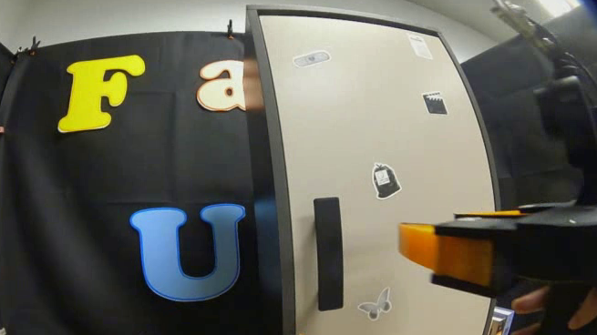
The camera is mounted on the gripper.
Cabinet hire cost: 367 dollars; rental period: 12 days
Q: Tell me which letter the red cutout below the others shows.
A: It's blue, not red, and shows a U
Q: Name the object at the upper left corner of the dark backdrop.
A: A yellow letter F
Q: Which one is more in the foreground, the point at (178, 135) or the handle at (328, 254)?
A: The handle at (328, 254)
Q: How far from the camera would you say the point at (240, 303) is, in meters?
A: 0.711 meters
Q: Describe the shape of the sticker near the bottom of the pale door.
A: The sticker is shaped like a butterfly with a white outline.
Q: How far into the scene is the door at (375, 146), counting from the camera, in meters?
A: 0.393 meters
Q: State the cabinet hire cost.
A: The cabinet hire cost is 367 dollars.
